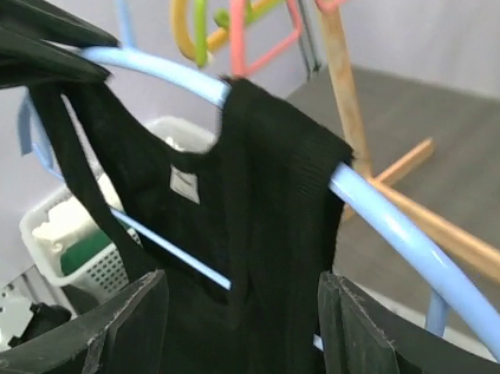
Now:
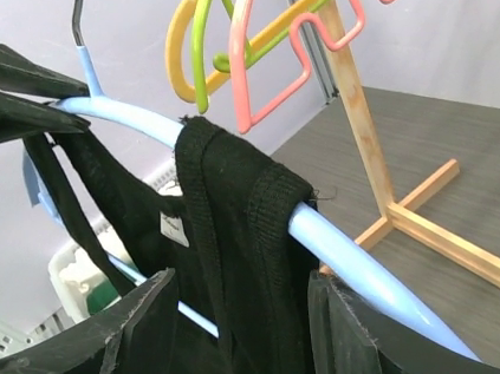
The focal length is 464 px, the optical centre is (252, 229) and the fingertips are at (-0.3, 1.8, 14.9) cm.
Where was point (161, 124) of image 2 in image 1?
[200, 81]
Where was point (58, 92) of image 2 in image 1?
[84, 40]
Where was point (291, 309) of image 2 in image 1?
[317, 260]
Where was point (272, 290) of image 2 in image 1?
[302, 241]
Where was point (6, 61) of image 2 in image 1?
[35, 4]
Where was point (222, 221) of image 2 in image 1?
[257, 175]
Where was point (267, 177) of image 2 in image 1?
[312, 137]
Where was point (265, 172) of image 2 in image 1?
[310, 133]
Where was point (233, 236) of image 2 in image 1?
[267, 189]
